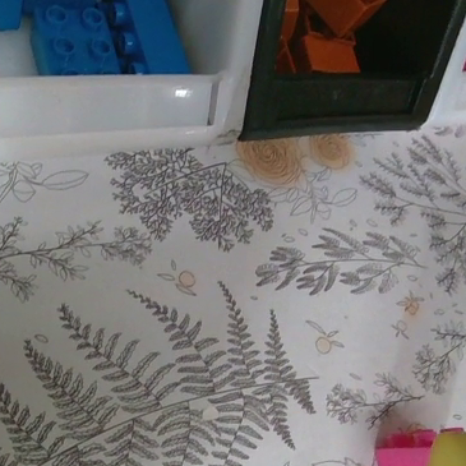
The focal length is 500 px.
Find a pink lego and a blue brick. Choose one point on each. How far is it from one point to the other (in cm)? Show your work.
Pink lego: pixel (401, 453), depth ≈ 21.0 cm
Blue brick: pixel (134, 5), depth ≈ 21.4 cm
Offset across the image ≈ 22.4 cm
Depth offset = 21.4 - 21.0 = 0.4 cm
Straight-line distance = sqrt(offset across the image^2 + depth offset^2) = sqrt(22.4^2 + 0.4^2) = 22.4 cm
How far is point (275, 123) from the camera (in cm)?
22.1
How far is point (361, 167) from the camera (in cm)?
28.3
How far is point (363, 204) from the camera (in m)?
0.27
